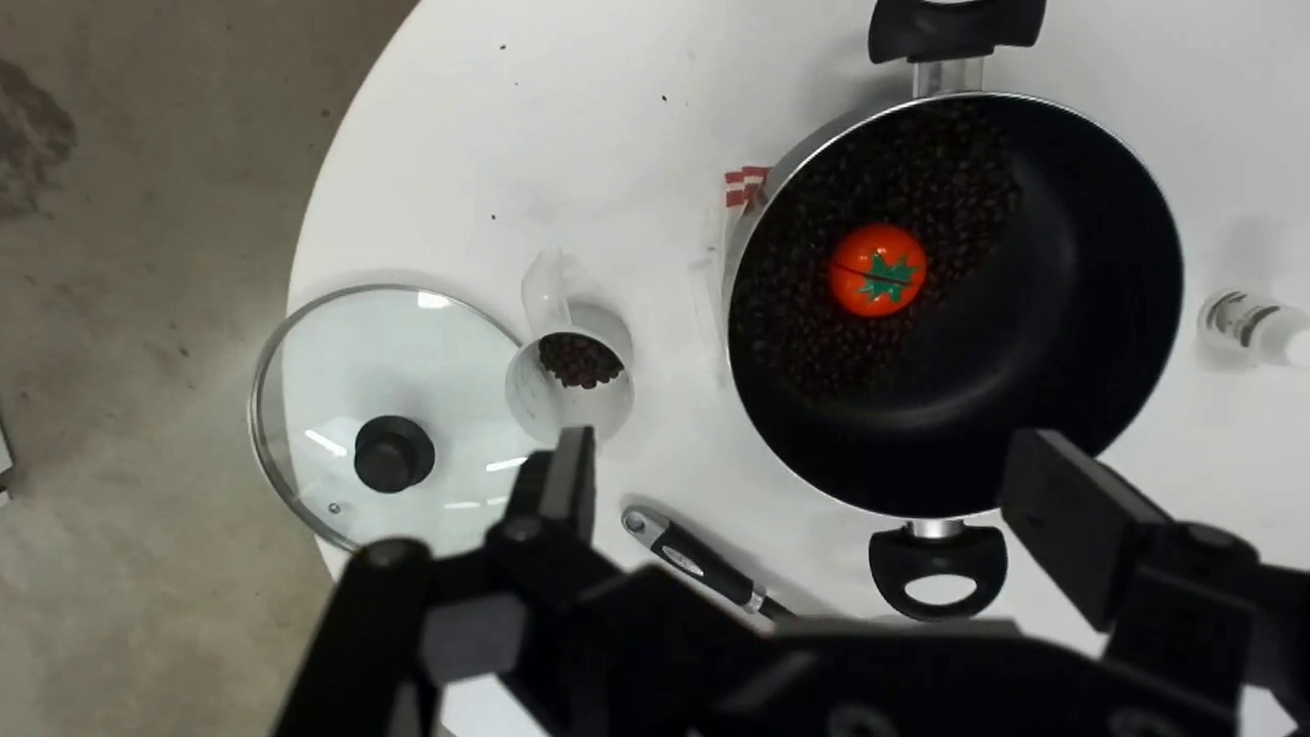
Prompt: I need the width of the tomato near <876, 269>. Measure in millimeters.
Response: 63 mm or so.

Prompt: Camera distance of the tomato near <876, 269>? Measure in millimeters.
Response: Depth: 495 mm.

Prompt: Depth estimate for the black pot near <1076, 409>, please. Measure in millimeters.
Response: I'd estimate 443 mm.

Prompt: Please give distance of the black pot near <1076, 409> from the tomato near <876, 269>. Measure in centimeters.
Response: approx 14.6 cm

